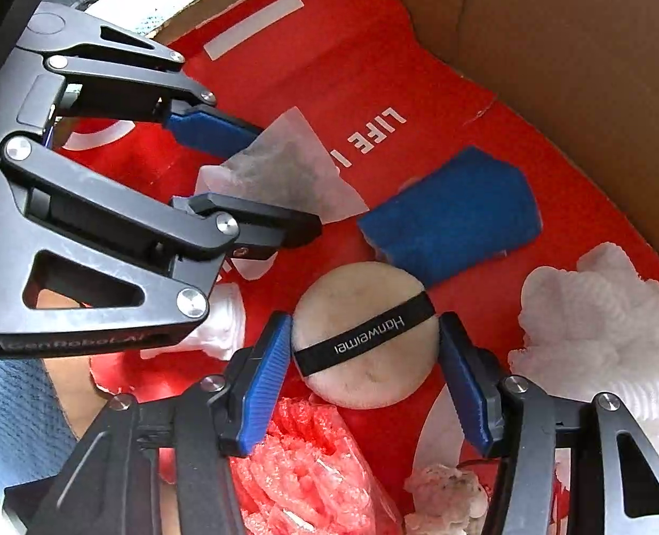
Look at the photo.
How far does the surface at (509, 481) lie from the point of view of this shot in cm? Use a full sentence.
The surface at (509, 481) sits 4.3 centimetres from the camera.

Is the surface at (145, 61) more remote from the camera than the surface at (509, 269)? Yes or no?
no

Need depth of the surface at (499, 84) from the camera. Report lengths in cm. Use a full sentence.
The estimated depth of the surface at (499, 84) from the camera is 14.6 centimetres.

